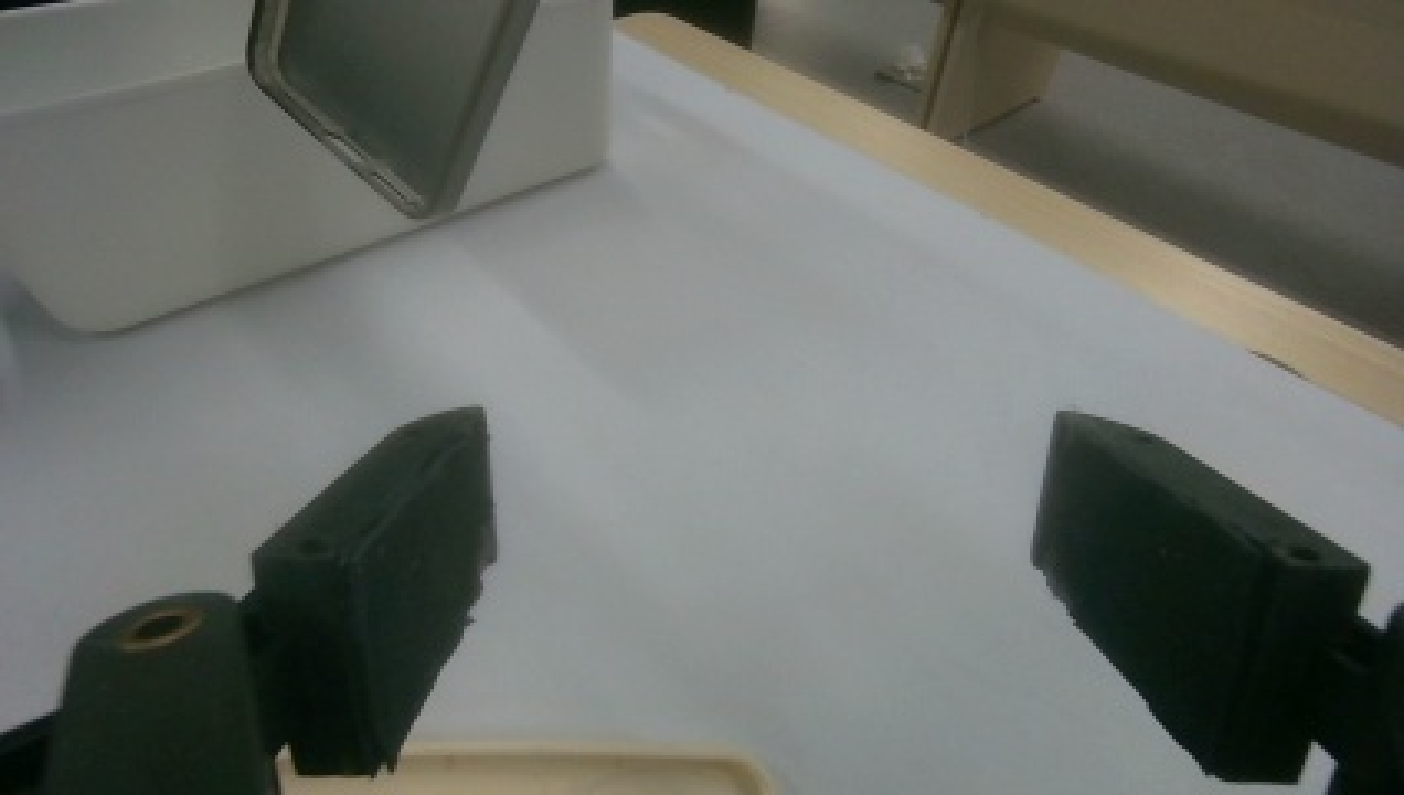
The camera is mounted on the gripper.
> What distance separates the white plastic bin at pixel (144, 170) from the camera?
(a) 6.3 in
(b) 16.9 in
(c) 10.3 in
(c) 10.3 in
